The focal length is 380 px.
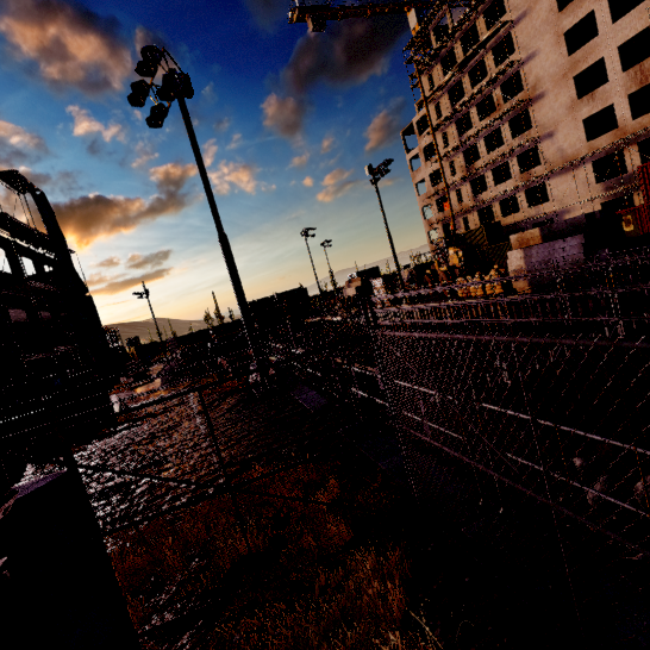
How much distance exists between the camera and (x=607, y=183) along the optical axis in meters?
36.6

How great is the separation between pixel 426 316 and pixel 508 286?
654 centimetres

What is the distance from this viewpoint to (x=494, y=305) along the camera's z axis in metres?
20.9

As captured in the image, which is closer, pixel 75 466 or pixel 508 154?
pixel 75 466

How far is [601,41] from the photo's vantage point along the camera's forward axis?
3377 centimetres

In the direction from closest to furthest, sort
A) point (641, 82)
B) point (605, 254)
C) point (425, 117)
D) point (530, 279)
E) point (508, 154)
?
point (605, 254)
point (530, 279)
point (641, 82)
point (508, 154)
point (425, 117)

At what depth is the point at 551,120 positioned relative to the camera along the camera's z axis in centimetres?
3973

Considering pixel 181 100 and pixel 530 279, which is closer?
pixel 181 100

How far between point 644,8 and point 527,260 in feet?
93.9

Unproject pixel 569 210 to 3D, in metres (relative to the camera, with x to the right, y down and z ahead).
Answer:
(25.42, -11.99, 40.74)

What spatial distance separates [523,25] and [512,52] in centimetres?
579

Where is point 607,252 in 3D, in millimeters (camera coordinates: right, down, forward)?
(10861, -2780, 15099)

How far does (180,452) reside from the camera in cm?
953

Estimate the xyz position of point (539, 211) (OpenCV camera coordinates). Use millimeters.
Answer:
(24125, -12830, 43914)

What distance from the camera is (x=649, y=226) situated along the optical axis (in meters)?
27.3

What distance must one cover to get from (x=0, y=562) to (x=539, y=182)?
2011 inches

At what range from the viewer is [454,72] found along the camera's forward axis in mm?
47723

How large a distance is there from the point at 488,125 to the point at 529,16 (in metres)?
10.2

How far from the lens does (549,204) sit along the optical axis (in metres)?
42.6

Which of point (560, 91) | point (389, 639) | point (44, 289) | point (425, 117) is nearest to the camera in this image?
point (389, 639)

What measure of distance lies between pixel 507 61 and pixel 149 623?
54228mm

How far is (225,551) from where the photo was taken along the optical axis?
14.4ft
